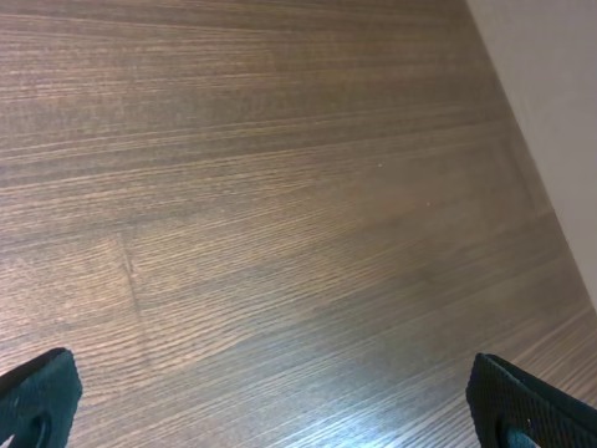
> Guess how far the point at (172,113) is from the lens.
31.1 centimetres
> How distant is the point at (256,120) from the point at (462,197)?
23.9 centimetres
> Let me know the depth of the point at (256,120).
34.6 centimetres
